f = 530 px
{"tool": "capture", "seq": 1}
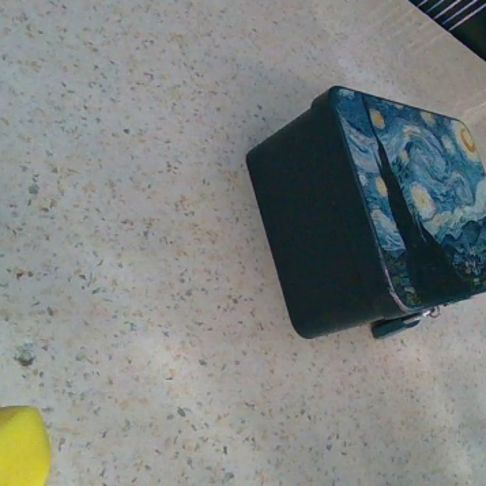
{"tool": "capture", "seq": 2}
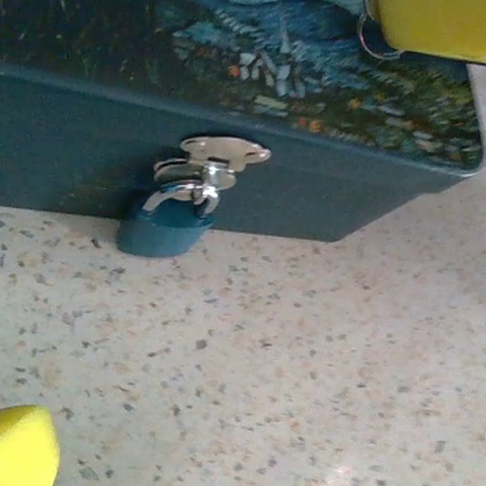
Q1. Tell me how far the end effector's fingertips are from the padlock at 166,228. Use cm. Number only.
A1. 8.5

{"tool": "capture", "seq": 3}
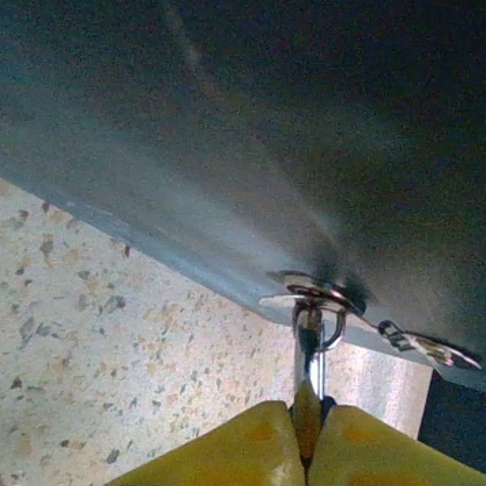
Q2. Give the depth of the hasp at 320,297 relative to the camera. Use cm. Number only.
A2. 9.4

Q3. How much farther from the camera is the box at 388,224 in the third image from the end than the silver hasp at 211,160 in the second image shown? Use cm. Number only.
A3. 14.3

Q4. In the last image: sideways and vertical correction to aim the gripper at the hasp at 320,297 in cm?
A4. right: 0.2, up: 2.1

